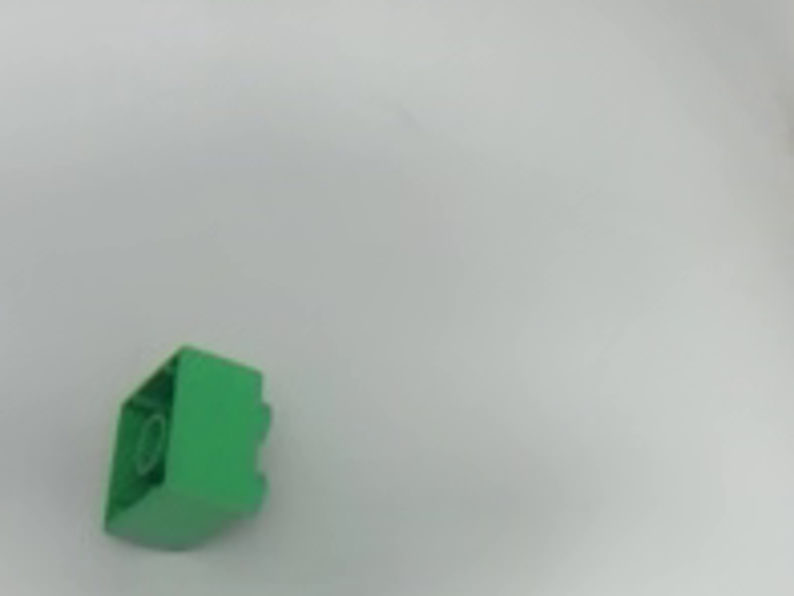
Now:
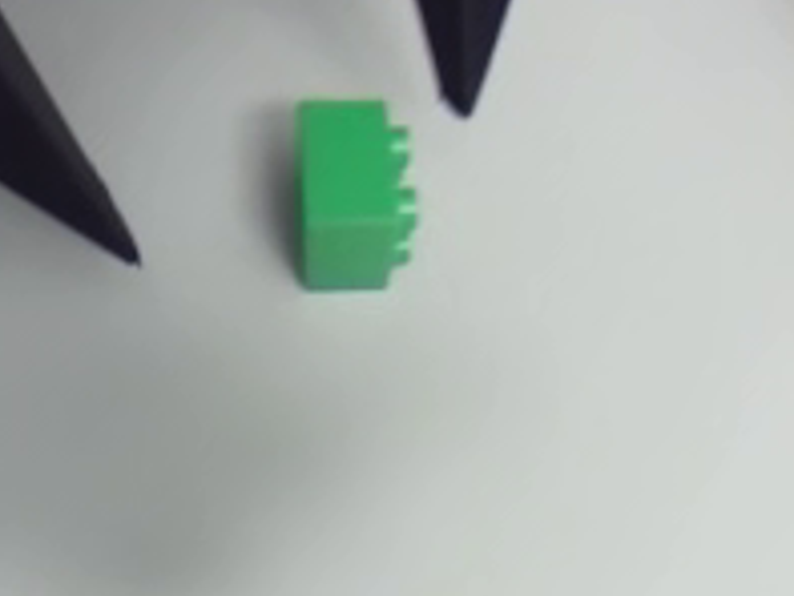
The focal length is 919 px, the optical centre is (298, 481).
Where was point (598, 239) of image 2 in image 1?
[443, 478]
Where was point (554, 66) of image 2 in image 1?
[486, 293]
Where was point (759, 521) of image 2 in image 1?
out of view
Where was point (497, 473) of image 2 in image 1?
out of view
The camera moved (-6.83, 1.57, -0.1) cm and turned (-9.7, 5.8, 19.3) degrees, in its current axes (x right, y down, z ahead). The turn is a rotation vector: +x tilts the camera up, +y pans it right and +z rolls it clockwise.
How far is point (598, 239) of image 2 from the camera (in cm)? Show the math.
In image 1: (443, 478)
Lens distortion: too large to triangulate
Estimated depth ≈ 20.9 cm
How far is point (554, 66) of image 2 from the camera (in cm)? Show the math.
In image 1: (486, 293)
Lens distortion: too large to triangulate
Estimated depth ≈ 22.3 cm
